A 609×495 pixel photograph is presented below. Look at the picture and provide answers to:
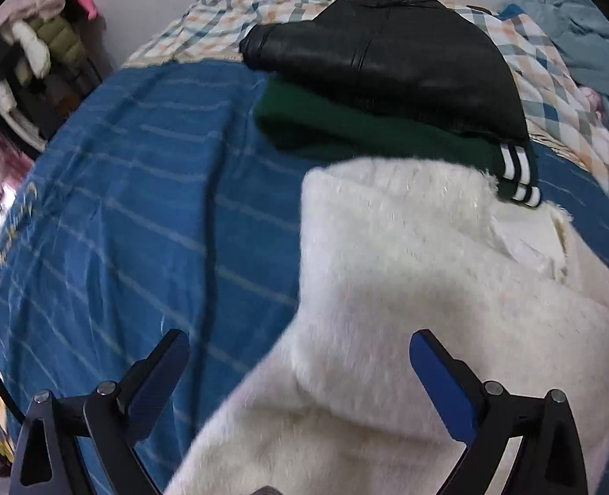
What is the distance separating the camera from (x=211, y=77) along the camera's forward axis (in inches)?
16.18

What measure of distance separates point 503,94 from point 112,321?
0.481 metres

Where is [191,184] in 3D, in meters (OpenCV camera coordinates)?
(-0.134, -0.076, 0.298)

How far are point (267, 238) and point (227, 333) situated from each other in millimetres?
97

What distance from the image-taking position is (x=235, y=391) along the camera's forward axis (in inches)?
7.80

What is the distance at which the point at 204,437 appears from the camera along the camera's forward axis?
16.2 cm

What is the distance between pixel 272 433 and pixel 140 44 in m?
1.676

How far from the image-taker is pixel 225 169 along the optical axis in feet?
0.996

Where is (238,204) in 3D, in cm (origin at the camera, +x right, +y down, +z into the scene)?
(-7.0, -4.6, 27.9)

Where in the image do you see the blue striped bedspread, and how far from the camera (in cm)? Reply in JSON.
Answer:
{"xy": [129, 199], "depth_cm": 30.0}

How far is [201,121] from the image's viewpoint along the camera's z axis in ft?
1.155

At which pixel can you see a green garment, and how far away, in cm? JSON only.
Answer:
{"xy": [365, 129], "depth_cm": 26.0}

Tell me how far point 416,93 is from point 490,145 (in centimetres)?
10.0

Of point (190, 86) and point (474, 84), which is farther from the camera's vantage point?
point (190, 86)

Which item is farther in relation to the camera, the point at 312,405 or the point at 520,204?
the point at 520,204

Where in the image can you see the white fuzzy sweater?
(405, 305)

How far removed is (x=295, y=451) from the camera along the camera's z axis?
158 millimetres

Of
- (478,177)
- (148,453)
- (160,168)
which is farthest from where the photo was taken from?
(160,168)

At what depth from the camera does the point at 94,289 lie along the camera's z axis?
249 millimetres

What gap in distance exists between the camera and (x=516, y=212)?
23.5cm
